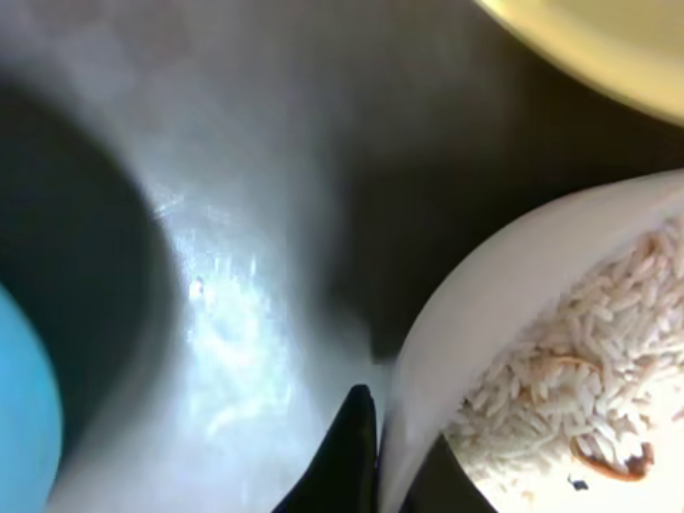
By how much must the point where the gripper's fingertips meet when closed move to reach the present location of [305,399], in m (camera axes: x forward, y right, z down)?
(0.017, -0.015, 0.000)

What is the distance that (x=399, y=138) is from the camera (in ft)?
0.308

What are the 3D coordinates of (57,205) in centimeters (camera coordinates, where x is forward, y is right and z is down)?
(10.1, -6.0, -1.1)

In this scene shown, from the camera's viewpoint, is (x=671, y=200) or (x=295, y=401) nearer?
(x=671, y=200)

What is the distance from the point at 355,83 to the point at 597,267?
0.062 m

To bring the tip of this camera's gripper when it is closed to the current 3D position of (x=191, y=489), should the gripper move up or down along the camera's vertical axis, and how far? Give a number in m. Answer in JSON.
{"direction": "down", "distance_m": 0.025}

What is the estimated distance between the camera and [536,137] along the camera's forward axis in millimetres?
92

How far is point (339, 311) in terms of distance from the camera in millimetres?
105

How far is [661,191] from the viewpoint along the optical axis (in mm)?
90

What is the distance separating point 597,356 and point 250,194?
8.3 centimetres

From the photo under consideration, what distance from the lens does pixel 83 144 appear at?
0.319 feet

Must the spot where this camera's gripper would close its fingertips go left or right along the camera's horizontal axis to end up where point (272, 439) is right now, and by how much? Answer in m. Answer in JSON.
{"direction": "left", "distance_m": 0.023}

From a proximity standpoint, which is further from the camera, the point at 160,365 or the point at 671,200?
the point at 160,365

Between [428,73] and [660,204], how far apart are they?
54 mm

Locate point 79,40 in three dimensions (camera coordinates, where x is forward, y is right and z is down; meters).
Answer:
(0.092, -0.050, -0.042)

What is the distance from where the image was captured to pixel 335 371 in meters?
0.109

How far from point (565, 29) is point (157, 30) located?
0.252 ft

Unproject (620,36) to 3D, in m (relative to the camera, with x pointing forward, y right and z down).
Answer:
(0.082, 0.052, -0.041)

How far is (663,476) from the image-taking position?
0.341 ft

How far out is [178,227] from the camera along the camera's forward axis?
0.101 meters

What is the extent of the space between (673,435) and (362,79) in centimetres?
10.6

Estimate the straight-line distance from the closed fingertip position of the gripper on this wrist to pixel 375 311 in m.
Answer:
0.024

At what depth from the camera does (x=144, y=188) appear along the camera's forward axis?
0.099m

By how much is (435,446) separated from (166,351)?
0.224ft
